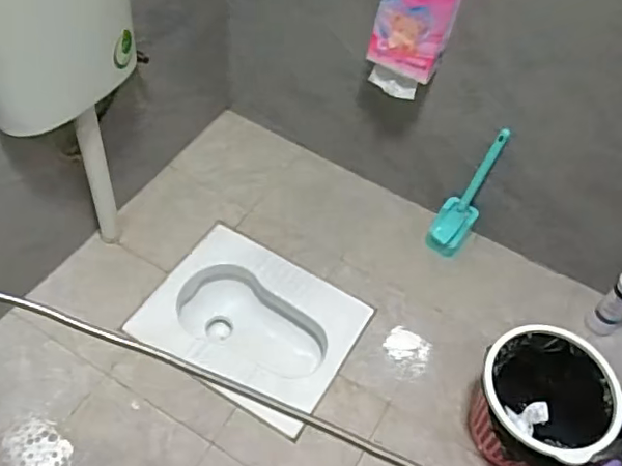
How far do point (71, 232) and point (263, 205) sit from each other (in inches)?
22.26

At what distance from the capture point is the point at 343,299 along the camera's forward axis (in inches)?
62.75

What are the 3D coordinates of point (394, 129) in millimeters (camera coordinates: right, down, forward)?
(244, -302, 1723)

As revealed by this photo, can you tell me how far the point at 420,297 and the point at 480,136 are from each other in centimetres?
47.2

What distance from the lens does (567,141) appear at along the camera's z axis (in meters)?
1.464

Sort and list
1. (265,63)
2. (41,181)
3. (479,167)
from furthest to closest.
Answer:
(265,63) → (479,167) → (41,181)

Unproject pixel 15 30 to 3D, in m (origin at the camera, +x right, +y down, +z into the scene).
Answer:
(-0.529, -0.362, 1.052)

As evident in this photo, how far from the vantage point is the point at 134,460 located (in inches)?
51.72

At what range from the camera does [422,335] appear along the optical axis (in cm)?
157.6

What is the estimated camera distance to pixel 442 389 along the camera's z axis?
4.897 ft

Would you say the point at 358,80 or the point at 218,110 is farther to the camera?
the point at 218,110

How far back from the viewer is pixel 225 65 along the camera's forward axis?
72.15 inches

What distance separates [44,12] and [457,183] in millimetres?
1132

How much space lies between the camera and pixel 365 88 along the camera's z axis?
171.5 centimetres

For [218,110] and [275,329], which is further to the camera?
[218,110]

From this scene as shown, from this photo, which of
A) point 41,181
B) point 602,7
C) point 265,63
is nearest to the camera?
point 602,7

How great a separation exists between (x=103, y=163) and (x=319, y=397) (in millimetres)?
782

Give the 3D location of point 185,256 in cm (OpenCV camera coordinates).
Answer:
(-36.4, 6.7, 170.4)

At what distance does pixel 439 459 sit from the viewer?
4.581 feet

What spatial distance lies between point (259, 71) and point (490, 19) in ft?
2.450

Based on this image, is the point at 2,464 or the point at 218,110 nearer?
the point at 2,464

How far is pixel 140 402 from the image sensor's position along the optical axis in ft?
4.519

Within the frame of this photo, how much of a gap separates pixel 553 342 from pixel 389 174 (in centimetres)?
73.6
